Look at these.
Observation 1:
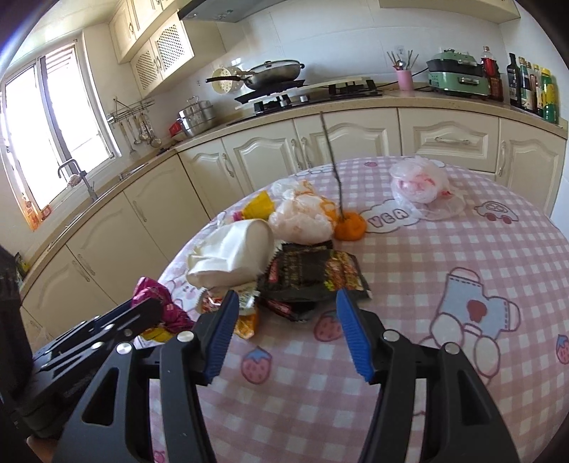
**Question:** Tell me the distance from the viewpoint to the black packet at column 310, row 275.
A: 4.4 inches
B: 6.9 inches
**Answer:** B

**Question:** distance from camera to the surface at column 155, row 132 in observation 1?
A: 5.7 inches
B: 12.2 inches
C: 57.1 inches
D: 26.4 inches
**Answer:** C

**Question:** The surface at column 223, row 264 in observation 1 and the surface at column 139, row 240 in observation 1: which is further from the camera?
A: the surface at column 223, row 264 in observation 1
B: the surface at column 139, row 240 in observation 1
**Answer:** B

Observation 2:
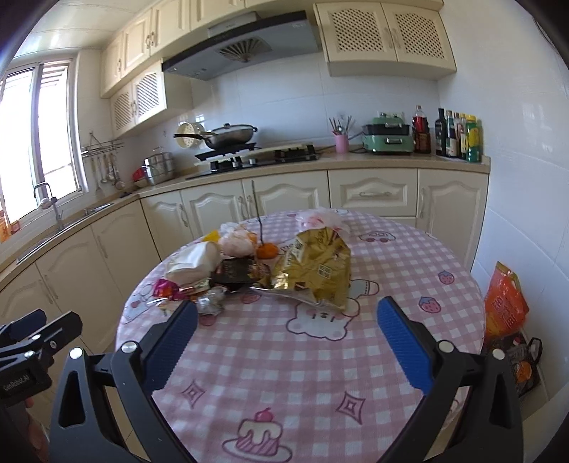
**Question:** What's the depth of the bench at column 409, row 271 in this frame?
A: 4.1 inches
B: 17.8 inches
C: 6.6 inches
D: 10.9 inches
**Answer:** D

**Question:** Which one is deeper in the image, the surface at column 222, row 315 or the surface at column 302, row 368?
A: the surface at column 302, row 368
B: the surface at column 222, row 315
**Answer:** B

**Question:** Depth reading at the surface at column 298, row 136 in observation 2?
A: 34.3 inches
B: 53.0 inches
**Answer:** B

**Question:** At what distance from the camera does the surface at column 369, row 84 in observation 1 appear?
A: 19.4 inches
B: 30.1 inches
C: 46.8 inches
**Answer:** B

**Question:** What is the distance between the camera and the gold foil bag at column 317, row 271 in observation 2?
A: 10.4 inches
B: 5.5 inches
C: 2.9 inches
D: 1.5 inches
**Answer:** A

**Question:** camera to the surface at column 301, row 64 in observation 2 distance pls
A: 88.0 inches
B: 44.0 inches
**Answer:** B

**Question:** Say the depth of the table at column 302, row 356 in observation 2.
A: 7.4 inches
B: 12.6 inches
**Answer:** A

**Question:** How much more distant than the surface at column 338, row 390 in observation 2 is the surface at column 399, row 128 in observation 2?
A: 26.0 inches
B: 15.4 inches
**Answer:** A

